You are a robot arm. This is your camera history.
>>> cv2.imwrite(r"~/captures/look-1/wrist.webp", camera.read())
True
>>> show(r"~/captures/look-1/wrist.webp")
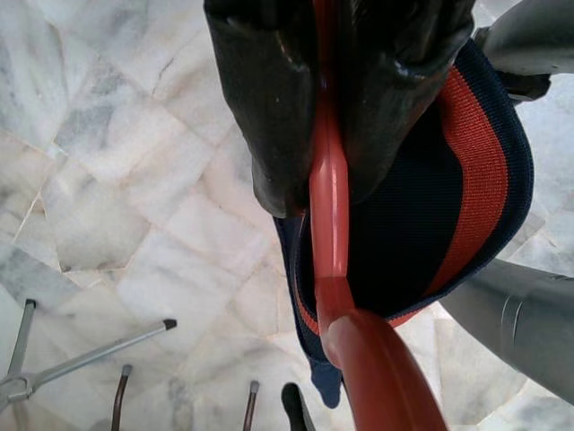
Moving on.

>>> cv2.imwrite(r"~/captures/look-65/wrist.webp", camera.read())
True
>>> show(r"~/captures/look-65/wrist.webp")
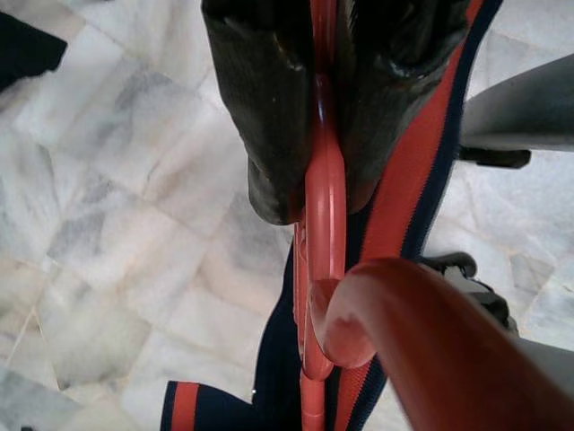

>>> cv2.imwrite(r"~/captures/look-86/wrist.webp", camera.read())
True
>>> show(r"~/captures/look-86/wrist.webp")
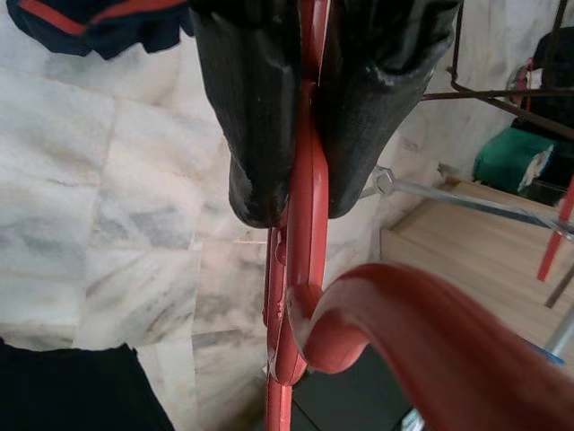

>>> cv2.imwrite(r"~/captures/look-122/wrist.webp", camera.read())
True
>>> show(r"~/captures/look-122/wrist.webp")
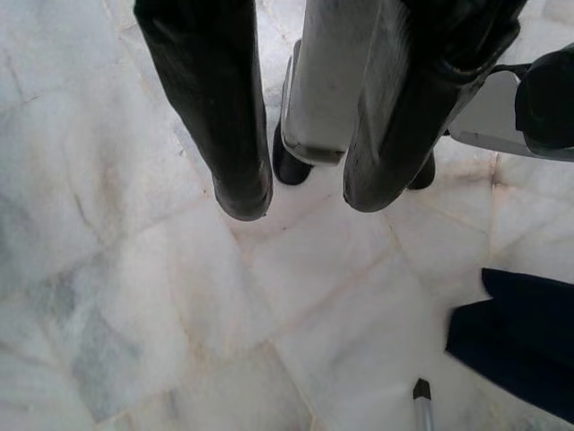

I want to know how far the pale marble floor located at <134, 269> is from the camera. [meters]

Depth: 0.613 m.

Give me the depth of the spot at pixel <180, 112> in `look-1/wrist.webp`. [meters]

About 0.845 m from the camera.

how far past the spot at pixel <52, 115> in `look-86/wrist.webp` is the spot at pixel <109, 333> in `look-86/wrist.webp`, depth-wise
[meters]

0.262 m behind.

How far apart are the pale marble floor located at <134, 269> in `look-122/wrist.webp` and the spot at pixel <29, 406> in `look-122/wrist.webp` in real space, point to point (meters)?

They're about 0.295 m apart.

